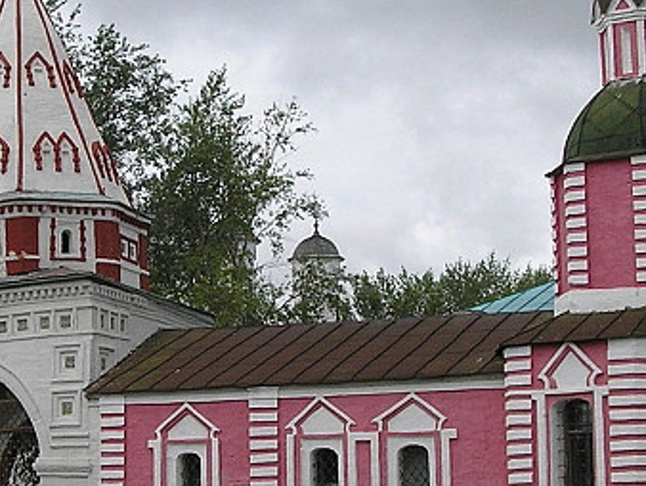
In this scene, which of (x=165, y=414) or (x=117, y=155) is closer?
(x=165, y=414)

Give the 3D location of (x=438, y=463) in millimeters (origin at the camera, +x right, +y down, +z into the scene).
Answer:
(1555, 2979, 22717)

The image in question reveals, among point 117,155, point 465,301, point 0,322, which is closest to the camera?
point 0,322

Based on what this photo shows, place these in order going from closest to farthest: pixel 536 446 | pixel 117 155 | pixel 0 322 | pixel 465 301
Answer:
pixel 536 446, pixel 0 322, pixel 117 155, pixel 465 301

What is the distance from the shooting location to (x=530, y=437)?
2188 cm

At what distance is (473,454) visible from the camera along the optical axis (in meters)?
22.5

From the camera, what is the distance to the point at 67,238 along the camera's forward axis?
89.8 feet

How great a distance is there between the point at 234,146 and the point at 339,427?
629 inches

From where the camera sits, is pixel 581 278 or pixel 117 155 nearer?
pixel 581 278

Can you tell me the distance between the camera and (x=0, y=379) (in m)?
25.7

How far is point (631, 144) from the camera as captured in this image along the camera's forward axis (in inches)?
877

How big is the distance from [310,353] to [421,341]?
1656mm

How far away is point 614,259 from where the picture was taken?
22227mm

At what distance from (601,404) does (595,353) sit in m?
0.65

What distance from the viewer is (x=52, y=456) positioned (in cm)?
2505

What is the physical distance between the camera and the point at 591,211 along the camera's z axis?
22435 millimetres

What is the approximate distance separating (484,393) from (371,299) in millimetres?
31744

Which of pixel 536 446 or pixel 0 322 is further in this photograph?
pixel 0 322

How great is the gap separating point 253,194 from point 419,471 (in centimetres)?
1591

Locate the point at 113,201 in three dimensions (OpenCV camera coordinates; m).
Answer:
(-3.51, -0.69, 27.81)

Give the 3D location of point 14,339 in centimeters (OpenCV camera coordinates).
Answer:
(-477, 150, 2563)

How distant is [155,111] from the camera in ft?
133

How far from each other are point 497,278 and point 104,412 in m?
35.2
